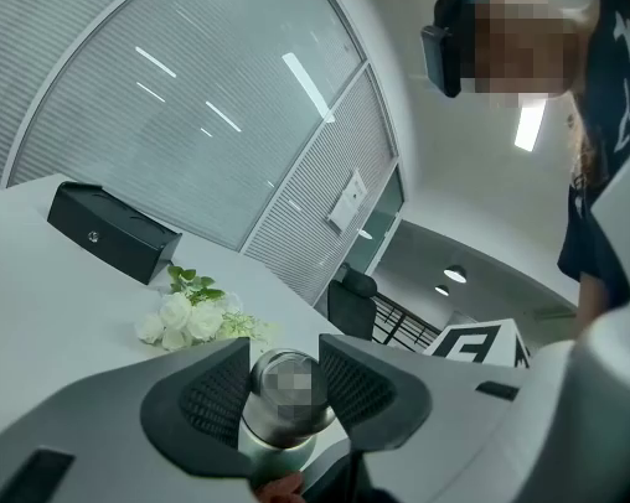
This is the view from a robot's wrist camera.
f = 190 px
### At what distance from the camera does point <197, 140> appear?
about 600 mm

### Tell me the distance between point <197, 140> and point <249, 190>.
about 346 mm

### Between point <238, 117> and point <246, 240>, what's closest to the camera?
point <238, 117>

